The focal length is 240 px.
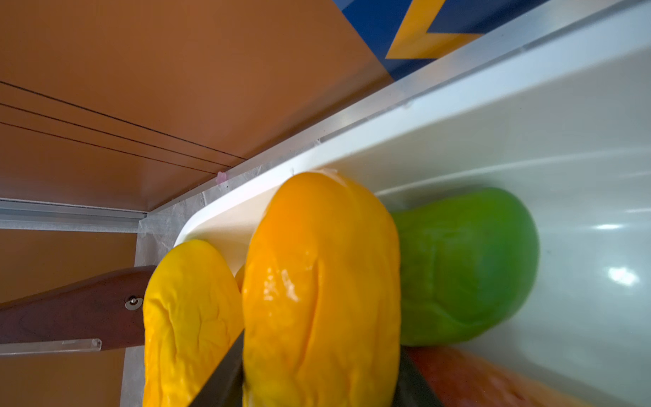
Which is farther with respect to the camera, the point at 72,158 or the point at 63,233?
the point at 63,233

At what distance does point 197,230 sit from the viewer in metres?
0.151

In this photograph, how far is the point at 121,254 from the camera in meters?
0.503

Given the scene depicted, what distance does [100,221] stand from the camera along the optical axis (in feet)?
1.574

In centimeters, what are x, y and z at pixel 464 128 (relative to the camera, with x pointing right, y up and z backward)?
(4.0, 2.0, -7.0)

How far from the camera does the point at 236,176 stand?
11.71 inches

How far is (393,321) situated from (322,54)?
159mm

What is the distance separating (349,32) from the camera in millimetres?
150

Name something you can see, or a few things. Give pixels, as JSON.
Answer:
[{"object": "yellow mango", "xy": [322, 288]}]

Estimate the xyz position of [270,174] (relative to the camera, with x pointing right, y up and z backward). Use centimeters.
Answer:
(-2.5, 1.2, -10.6)

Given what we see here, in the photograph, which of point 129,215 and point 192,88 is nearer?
point 192,88

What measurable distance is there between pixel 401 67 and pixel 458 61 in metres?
0.039

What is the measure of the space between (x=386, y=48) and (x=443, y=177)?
0.109m

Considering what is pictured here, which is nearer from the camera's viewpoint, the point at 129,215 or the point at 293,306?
the point at 293,306

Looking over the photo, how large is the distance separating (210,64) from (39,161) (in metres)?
0.281

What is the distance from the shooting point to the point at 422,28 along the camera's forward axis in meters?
0.150

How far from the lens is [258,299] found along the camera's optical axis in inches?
2.71

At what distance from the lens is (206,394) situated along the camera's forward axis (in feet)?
0.206
